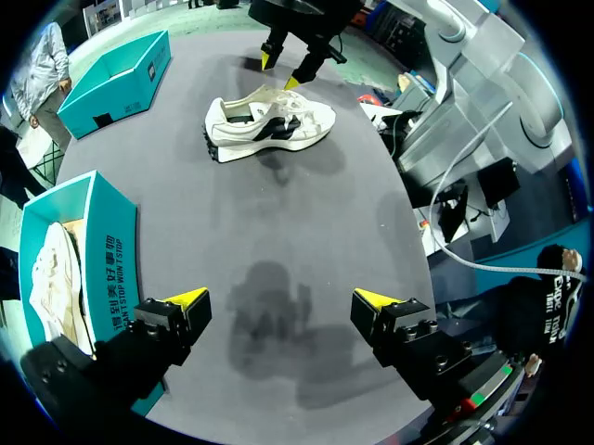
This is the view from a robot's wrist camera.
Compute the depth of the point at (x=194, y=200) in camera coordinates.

Around 326mm.

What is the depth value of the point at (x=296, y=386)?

Roughly 262mm from the viewpoint.

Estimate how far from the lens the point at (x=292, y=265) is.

Somewhere near 331mm.

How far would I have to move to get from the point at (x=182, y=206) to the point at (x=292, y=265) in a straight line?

approx 226mm

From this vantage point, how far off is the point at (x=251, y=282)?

That's 308mm.

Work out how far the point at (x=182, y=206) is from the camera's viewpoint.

The point at (x=182, y=206) sits about 318mm away.

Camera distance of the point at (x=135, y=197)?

Around 298mm.

